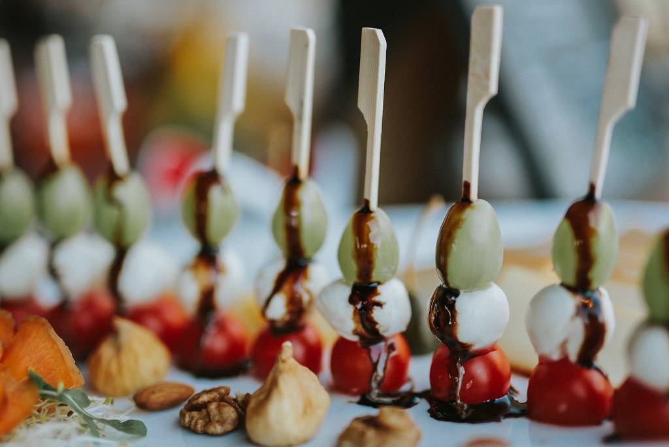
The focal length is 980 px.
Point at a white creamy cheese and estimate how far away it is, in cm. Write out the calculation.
Position in the image: (381, 314)
Edge pixels: (317, 307), (411, 309)
Span in pixels = √((411 - 317)² + (309 - 307)²) = 94 px
True span ≈ 3.0 cm
Distance = focal length · true span / span in pixels = 980 · 3.0 / 94 = 31.3 cm
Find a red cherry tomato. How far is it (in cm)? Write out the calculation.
Position in the image: (568, 394)
Edge pixels: (527, 387), (611, 401)
Span in pixels = √((611 - 527)² + (401 - 387)²) = 85 px
True span ≈ 2.5 cm
Distance = focal length · true span / span in pixels = 980 · 2.5 / 85 = 28.8 cm
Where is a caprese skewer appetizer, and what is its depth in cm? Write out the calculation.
Position in the image: (471, 264)
Edge pixels: (464, 418), (484, 9)
Span in pixels = √((484 - 464)² + (418 - 9)²) = 409 px
True span ≈ 12.4 cm
Distance = focal length · true span / span in pixels = 980 · 12.4 / 409 = 29.7 cm
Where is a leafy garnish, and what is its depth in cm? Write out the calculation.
Position in the image: (81, 405)
Edge pixels: (29, 374), (145, 436)
Span in pixels = √((145 - 29)² + (436 - 374)²) = 132 px
True span ≈ 3.9 cm
Distance = focal length · true span / span in pixels = 980 · 3.9 / 132 = 29.0 cm
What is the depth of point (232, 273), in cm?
34.8
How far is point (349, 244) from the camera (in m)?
0.308
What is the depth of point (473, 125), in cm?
29.3
